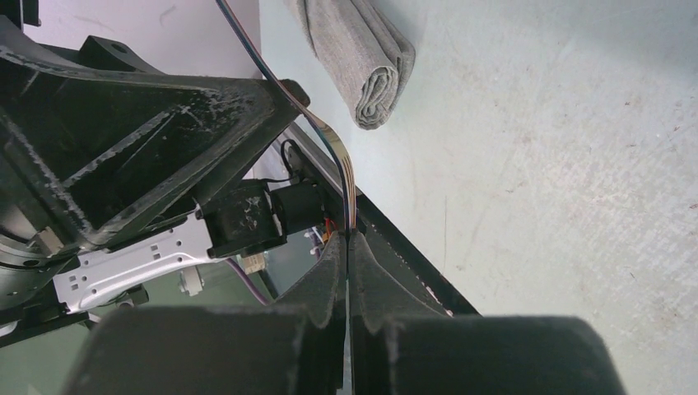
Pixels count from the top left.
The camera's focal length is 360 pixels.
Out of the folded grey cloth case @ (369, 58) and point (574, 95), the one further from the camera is the folded grey cloth case @ (369, 58).
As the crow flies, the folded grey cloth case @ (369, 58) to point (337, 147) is 141mm.
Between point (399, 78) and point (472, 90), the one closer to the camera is point (472, 90).
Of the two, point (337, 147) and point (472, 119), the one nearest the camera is point (337, 147).
